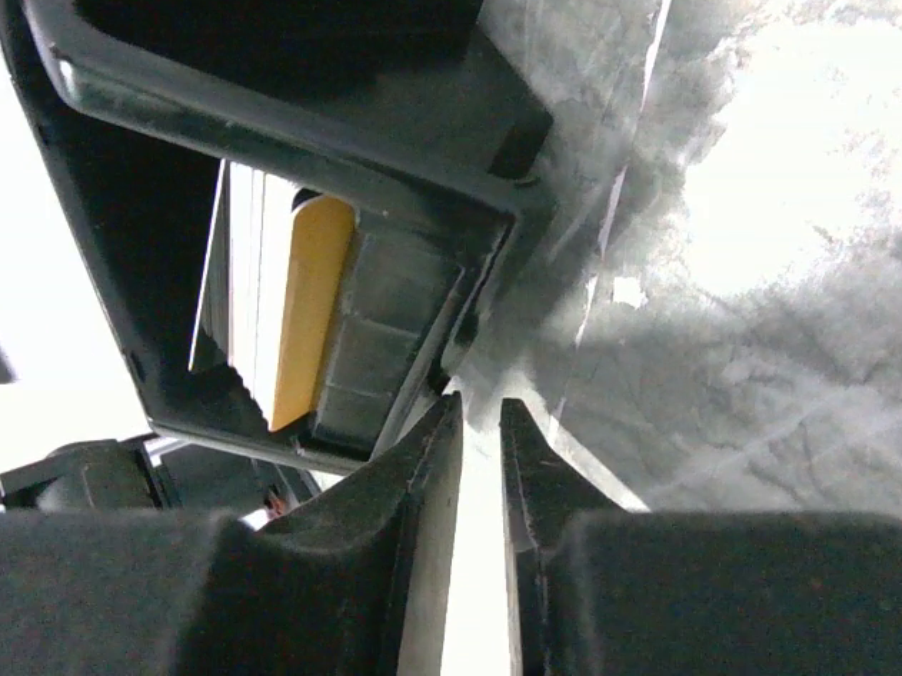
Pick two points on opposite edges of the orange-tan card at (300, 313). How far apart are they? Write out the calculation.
Actual span ≈ 1.0 cm
Edge pixels: (283, 311), (333, 317)
Span in pixels = √((333 − 283)² + (317 − 311)²) = 50 px
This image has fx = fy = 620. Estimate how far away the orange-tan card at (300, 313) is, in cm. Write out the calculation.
Distance = focal length × actual span / span in pixels = 620 × 1.0 / 50 = 12.4 cm
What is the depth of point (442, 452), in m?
0.107
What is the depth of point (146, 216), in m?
0.192
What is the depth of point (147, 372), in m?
0.168
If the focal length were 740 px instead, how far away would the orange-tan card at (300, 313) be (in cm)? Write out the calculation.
Distance = focal length × actual span / span in pixels = 740 × 1.0 / 50 = 14.8 cm
